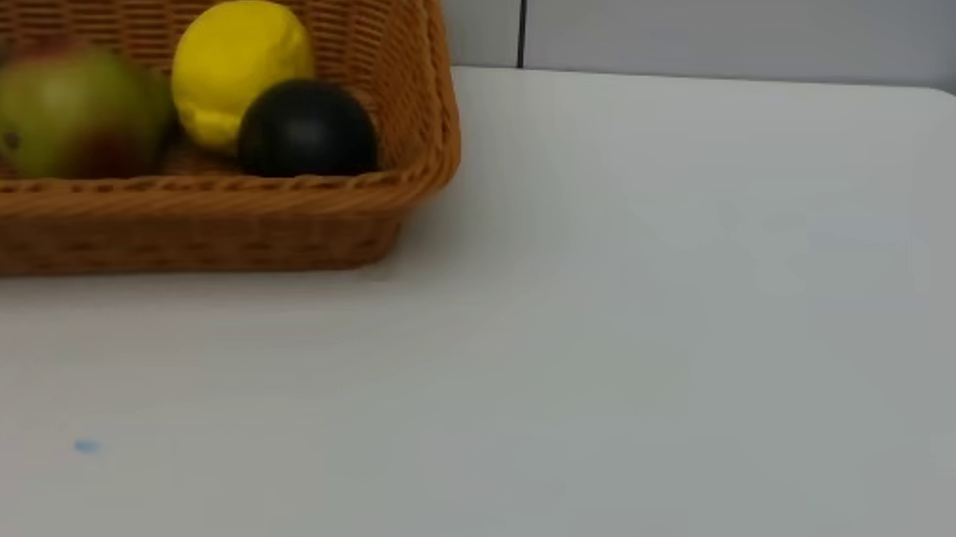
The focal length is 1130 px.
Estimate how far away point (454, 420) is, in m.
0.496
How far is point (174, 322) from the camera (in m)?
0.521
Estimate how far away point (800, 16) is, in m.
0.665
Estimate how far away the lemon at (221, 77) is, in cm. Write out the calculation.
True size: about 7.5 cm
Endpoints: (179, 119), (290, 11)
Size in the image = sqrt((290 - 179)^2 + (119 - 11)^2) = 155 px
Distance = focal length * true size / size in the image = 1130 * 7.5 / 155 = 54.7 cm
